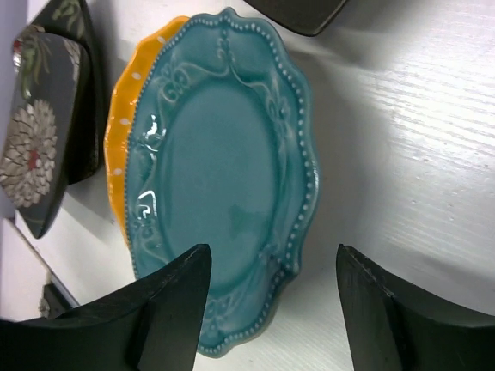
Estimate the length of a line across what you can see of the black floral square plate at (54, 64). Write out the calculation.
Real size ~ 19.4 cm
Opposite edges: (27, 225), (61, 37)
Apparent size = sqrt((61 - 27)**2 + (225 - 37)**2) = 191 px
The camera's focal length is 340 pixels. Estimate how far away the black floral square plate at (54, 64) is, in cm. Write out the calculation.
Depth = focal length * real size / apparent size = 340 * 19.4 / 191 = 34.5 cm
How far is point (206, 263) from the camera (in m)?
0.14
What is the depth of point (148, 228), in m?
0.27
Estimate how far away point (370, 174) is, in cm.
18.3
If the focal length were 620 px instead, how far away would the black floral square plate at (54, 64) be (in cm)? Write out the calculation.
Depth = focal length * real size / apparent size = 620 * 19.4 / 191 = 63.0 cm
